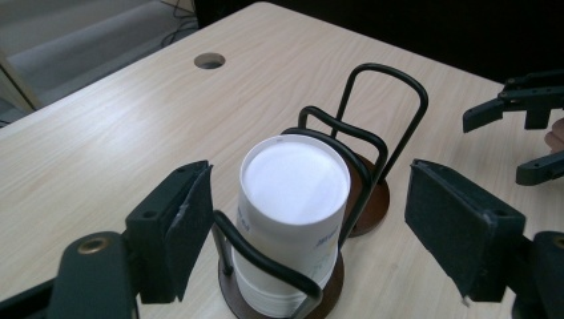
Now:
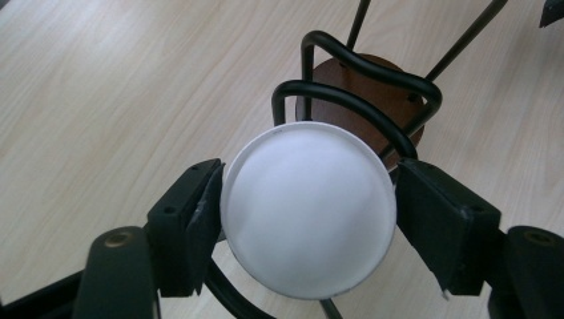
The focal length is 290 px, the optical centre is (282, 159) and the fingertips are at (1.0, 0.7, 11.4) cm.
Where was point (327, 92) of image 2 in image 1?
[316, 135]
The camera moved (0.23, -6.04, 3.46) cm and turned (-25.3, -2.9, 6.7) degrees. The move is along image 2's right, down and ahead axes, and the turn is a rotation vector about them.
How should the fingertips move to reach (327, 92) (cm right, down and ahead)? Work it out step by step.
Match in image 1: (316, 135)
Lens distortion: small
With the camera's turn undone = (316, 135) rotated by (25.3, 2.9, -6.7) degrees = (326, -15)
Shift in y = -15 - 92 = -107 px
Pixels from centre = -15 - 159 = -174 px
Depth = (focal length × move down - pixels from centre × move ahead) / shift = (290 × (-6.04) - (-174) × 3.46) / (-107) = (-1751.6 - (-602.04)) / (-107) = -1149.56 / (-107) = 10.7 cm
Right of the camera = (x - centre x) × depth / focal length = (327 - 282) × 10.7 / 290 = 1.7 cm
Down from the camera = (y - centre y) × depth / focal length = (92 - 159) × 10.7 / 290 = -2.5 cm
From the fingertips = (right, down, depth) - fingertips = (1.7, -2.5, 10.7) - (1.0, 0.7, 11.4) = (0.7, -3.2, -0.7) cm
Between the fingers? no
